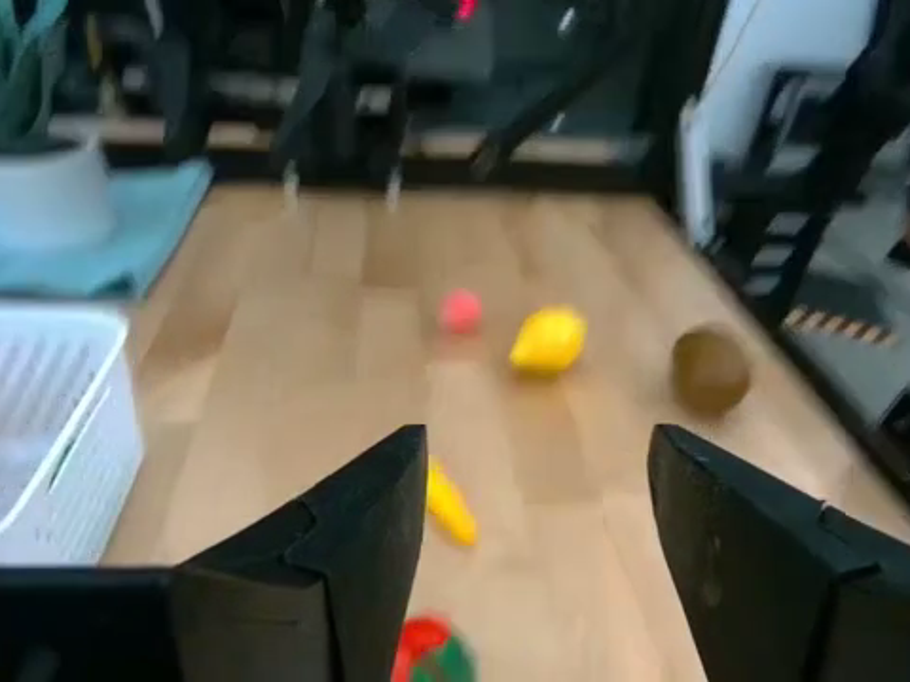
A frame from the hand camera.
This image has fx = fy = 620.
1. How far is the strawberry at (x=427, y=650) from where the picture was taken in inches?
8.8
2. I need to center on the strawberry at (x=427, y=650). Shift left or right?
left
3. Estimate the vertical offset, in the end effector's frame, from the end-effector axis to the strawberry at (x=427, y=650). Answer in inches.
4.9 down
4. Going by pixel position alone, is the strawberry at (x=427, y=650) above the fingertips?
no
